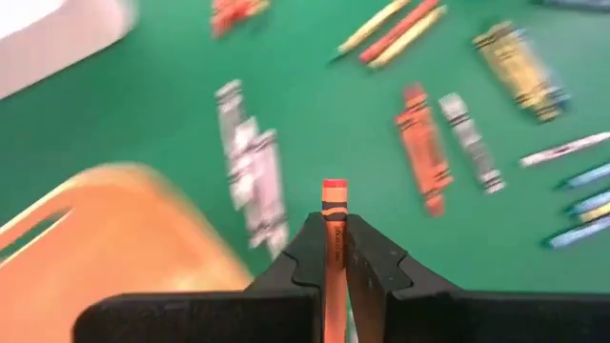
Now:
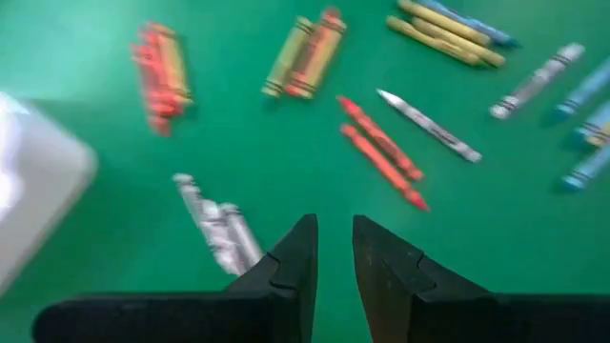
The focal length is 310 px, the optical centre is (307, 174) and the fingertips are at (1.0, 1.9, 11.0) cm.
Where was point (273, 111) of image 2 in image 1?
[336, 66]
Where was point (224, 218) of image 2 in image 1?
[259, 145]
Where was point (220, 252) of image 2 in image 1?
[239, 184]
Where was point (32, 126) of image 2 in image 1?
out of view
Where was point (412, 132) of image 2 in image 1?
[453, 145]
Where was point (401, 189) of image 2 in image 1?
[425, 188]
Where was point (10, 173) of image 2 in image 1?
out of view
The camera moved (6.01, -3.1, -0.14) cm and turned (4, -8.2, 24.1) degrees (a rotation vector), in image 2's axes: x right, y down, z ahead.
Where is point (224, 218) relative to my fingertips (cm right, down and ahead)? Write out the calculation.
In image 1: (259, 145)
Lens distortion: small
With the camera's turn undone = (259, 145) rotated by (-4, 8.2, -24.1) degrees = (299, 179)
Disparity in x = 299 - 224 = 75 px
Pixels from centre = 299 - 307 = -8 px
Depth = (focal length * move right - pixels from centre * move ahead) / disparity = (310 * 6.01 - (-8) * (-0.14)) / 75 = (1863.1 - 1.12) / 75 = 1861.98 / 75 = 24.8 cm
Right of the camera = (x - centre x) * depth / focal length = (224 - 307) * 24.8 / 310 = -6.6 cm
Down from the camera = (y - centre y) * depth / focal length = (218 - 174) * 24.8 / 310 = 3.5 cm
From the fingertips = (right, down, depth) - fingertips = (-6.6, 3.5, 24.8) - (1.0, 1.9, 11.0) = (-7.6, 1.6, 13.8) cm
Between the fingers? no
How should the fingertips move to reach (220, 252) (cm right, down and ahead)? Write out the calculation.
In image 1: (239, 184)
Lens distortion: small
With the camera's turn undone = (239, 184) rotated by (-4, 8.2, -24.1) degrees = (297, 222)
Disparity in x = 297 - 220 = 77 px
Pixels from centre = 297 - 307 = -10 px
Depth = (focal length * move right - pixels from centre * move ahead) / disparity = (310 * 6.01 - (-10) * (-0.14)) / 77 = (1863.1 - 1.4) / 77 = 1861.7 / 77 = 24.2 cm
Right of the camera = (x - centre x) * depth / focal length = (220 - 307) * 24.2 / 310 = -6.8 cm
Down from the camera = (y - centre y) * depth / focal length = (252 - 174) * 24.2 / 310 = 6.1 cm
From the fingertips = (right, down, depth) - fingertips = (-6.8, 6.1, 24.2) - (1.0, 1.9, 11.0) = (-7.8, 4.2, 13.2) cm
Between the fingers? no
